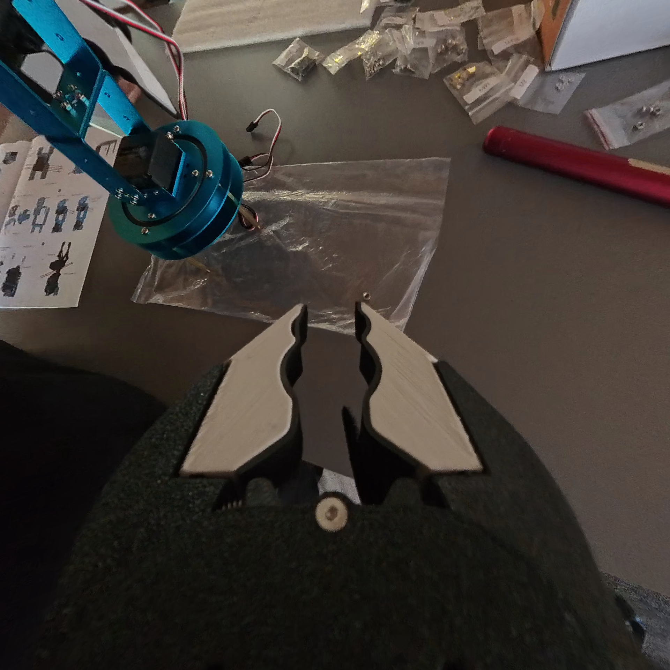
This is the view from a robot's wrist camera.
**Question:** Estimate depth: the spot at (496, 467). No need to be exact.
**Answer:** Approx. 6 cm

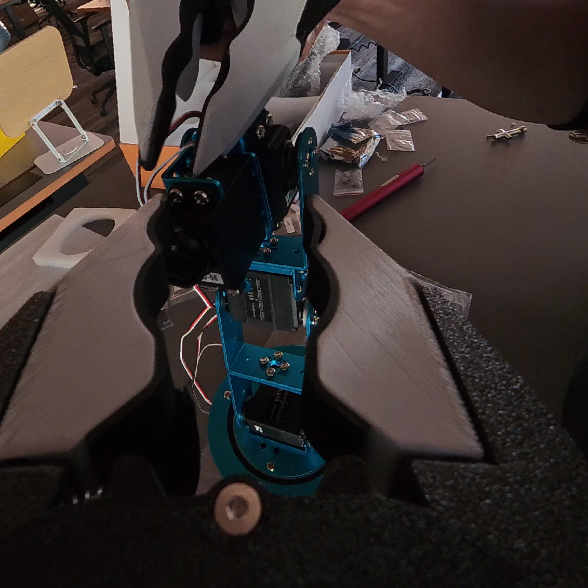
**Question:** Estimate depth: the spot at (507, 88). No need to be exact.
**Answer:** Approx. 30 cm

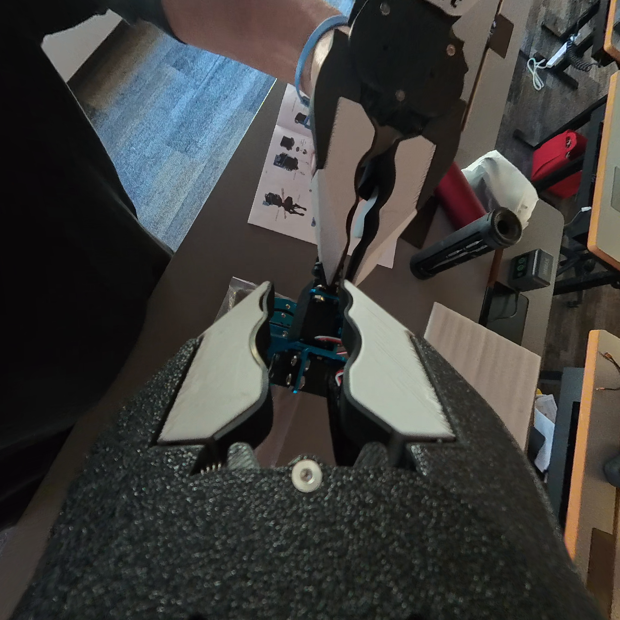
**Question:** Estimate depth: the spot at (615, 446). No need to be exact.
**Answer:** Approx. 93 cm

